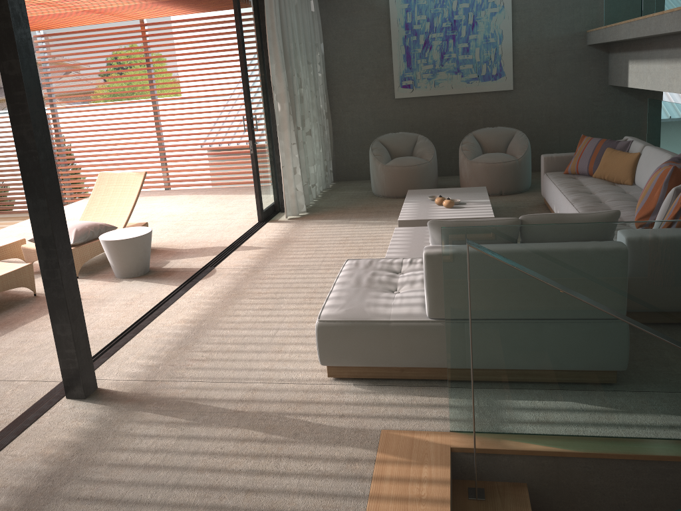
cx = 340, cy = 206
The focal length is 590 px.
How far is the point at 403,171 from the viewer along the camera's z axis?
25.1 feet

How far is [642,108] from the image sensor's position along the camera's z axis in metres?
8.32

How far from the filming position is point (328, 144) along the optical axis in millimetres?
9081

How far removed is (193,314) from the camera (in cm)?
438

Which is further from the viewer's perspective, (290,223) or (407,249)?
(290,223)

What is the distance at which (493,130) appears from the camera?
7914 mm

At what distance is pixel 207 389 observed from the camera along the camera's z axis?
10.8 feet

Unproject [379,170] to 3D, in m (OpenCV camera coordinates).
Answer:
(0.52, -0.48, 7.79)

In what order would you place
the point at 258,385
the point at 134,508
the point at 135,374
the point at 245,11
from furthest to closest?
the point at 245,11 → the point at 135,374 → the point at 258,385 → the point at 134,508

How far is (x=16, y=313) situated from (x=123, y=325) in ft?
3.62

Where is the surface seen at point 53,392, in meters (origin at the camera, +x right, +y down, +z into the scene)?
(-1.65, 1.07, 3.39)

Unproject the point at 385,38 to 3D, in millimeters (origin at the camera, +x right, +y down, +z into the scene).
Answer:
(667, -2494, 8735)

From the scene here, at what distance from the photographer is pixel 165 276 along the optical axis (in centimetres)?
539

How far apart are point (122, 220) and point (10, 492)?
150 inches

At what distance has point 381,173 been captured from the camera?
25.5ft

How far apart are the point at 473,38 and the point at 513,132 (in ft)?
5.27

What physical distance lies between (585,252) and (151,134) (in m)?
16.1

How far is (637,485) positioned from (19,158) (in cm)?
328

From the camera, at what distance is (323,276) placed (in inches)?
196

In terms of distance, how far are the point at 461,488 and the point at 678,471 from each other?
897 millimetres

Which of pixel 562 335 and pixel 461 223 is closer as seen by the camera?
pixel 562 335

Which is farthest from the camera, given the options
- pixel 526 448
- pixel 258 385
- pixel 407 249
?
pixel 407 249

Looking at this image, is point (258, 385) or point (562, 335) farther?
point (258, 385)
